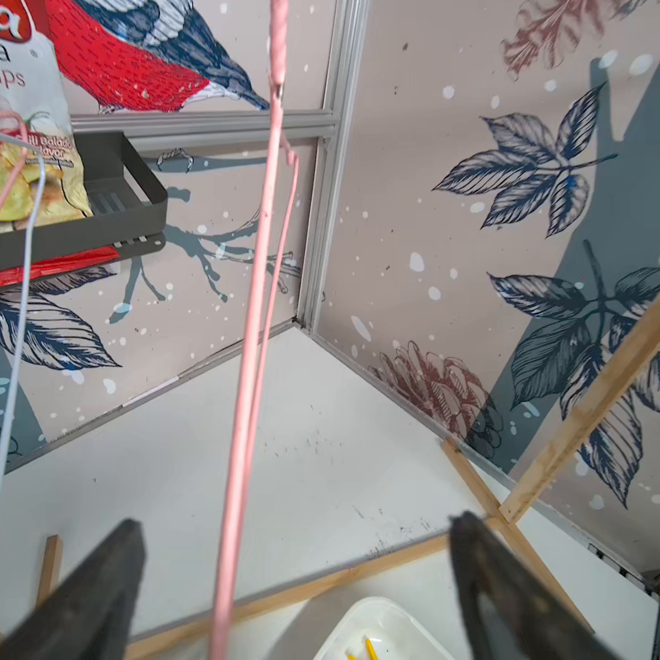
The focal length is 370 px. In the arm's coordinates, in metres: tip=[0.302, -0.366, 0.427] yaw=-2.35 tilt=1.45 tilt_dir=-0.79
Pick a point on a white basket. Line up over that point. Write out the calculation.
White basket: at (375, 620)
Spot straight below the gripper: below the image
Error right in the image: about 0.136 m
Error up in the image: about 0.118 m
Image right, in the arm's axes = (cos(yaw), sin(yaw)) = (cos(-2.35), sin(-2.35)) = (-0.703, -0.711)
Image up, in the arm's axes = (-sin(yaw), cos(yaw)) = (0.711, -0.703)
Move = error right * image right + error up * image up = 0.136 * (-0.703, -0.711) + 0.118 * (0.711, -0.703) = (-0.012, -0.180) m
New position = tip + move = (0.302, -0.366) + (-0.012, -0.180) = (0.290, -0.546) m
Distance to move = sqrt((-0.012)^2 + (-0.180)^2) = 0.180 m
Lined up already (within 0.02 m)? 0.180 >= 0.02, so no
